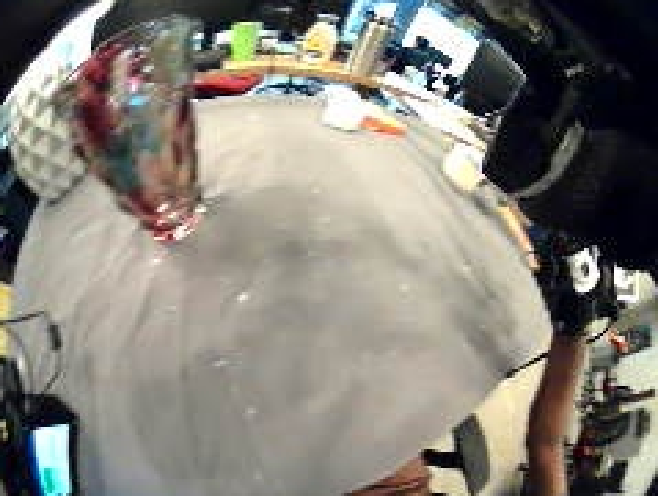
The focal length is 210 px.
**the depth at point (194, 425) (inches)? Answer in JSON.**
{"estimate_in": 4.3}

**How far away does point (152, 447) sit from the point where this was shot (inches)? Answer in JSON.**
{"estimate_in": 3.4}

**Say the depth of point (130, 425). Use inches. Answer in JSON.**
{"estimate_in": 3.6}

**At what distance from the camera does point (229, 469) appear (inches)? Answer in JSON.**
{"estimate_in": 3.8}

**What's the depth of point (172, 422) in this frame (inches)? Answer in JSON.**
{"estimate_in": 4.2}

